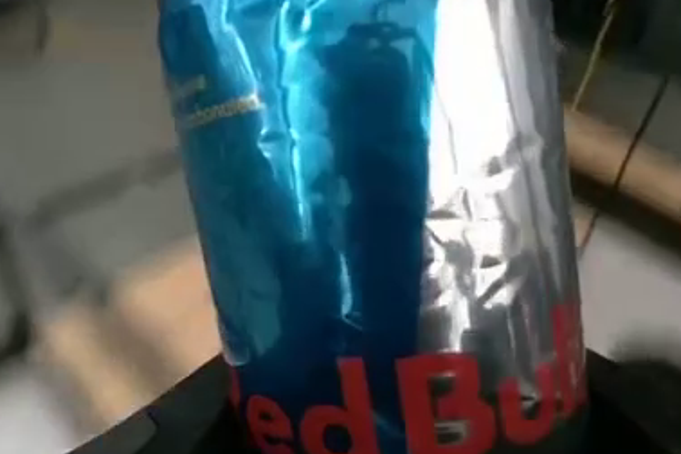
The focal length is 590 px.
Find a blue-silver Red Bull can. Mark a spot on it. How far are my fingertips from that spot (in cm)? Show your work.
Where the fingertips would meet: at (392, 361), depth ≈ 11.0 cm
Blue-silver Red Bull can: at (359, 38), depth ≈ 5.7 cm
Forward = object depth - fingertip depth = 5.7 - 11.0 = -5.3 cm
Right of the fingertips ≈ -0.8 cm
Down from the fingertips ≈ -4.1 cm
Straight-line distance = √(forward² + right² + down²) = √((-5.3)² + (-0.8)² + (-4.1)²) = 6.7 cm
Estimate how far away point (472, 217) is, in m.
0.062
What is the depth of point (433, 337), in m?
0.064
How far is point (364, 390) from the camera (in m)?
0.066
